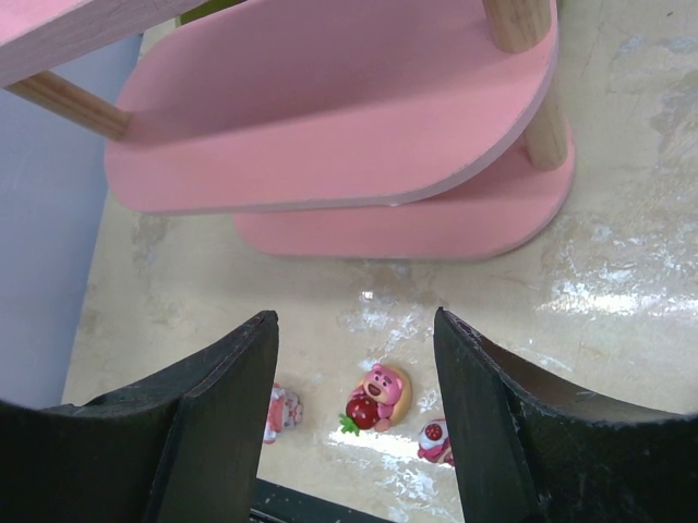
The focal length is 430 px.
Input: Could you tell me whether the toy at pixel [382, 398] would fit into a gap 2.7 cm wide? (yes/no)
Output: no
Input: How much is the width of the strawberry at pixel [362, 409]? Answer in cm.
Output: I'd say 3.3 cm.
Input: Find the depth of the wooden post at pixel [45, 89]. Answer in cm.
Output: Looks like 34.0 cm.
